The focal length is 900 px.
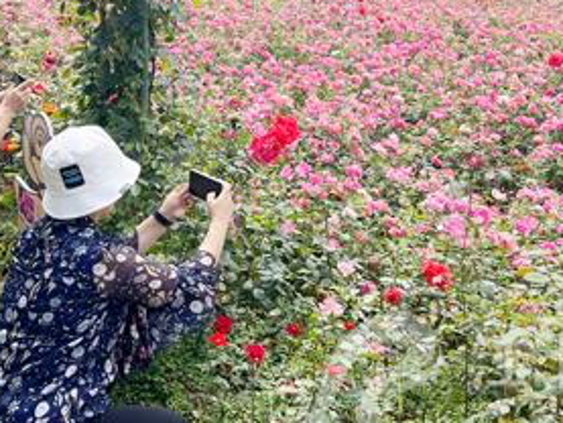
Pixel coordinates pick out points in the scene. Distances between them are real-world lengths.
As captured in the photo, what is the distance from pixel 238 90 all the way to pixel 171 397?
2472 mm

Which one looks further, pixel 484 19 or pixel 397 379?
pixel 484 19

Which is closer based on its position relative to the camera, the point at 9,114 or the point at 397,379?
the point at 397,379

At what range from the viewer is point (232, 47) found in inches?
248

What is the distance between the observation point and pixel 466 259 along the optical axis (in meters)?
2.75

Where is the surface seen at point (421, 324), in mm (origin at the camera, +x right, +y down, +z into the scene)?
(384, 307, 2491)

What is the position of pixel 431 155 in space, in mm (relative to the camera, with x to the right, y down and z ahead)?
(730, -272, 4365)

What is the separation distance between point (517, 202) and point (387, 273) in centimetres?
87

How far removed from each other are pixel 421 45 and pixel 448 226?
372 centimetres

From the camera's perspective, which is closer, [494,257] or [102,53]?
[494,257]

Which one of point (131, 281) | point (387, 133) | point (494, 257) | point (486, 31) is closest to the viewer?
point (131, 281)

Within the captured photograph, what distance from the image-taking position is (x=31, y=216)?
249cm

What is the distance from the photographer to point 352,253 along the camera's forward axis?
3116 mm

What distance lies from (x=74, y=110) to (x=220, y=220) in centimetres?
147

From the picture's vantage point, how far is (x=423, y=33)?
267 inches

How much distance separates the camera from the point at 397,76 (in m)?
5.56

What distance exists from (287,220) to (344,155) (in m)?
0.99

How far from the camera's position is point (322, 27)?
6.97m

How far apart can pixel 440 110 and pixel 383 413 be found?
254cm

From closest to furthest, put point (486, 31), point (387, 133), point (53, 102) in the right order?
1. point (53, 102)
2. point (387, 133)
3. point (486, 31)

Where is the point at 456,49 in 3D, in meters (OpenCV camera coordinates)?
(1.27, -1.17, 6.47)

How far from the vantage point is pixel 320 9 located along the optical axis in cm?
808

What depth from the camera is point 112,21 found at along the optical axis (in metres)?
3.27
